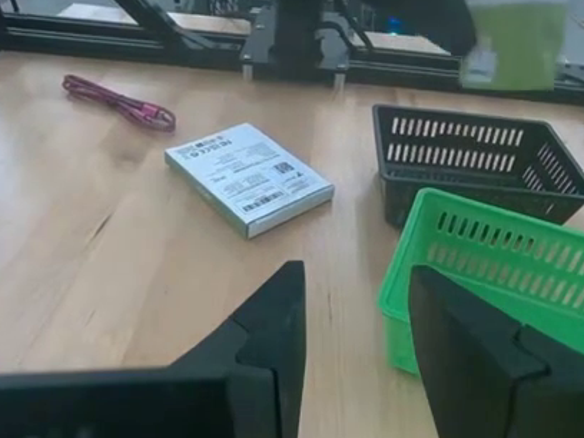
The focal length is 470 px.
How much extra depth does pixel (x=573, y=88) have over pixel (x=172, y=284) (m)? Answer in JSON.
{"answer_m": 0.239}
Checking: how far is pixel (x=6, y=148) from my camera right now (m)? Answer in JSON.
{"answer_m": 0.410}
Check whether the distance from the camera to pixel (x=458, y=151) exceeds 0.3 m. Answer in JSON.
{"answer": true}
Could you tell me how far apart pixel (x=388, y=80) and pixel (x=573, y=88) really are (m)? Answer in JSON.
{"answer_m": 0.226}
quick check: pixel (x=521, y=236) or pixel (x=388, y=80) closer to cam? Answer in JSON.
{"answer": "pixel (x=521, y=236)"}
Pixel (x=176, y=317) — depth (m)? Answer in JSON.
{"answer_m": 0.281}
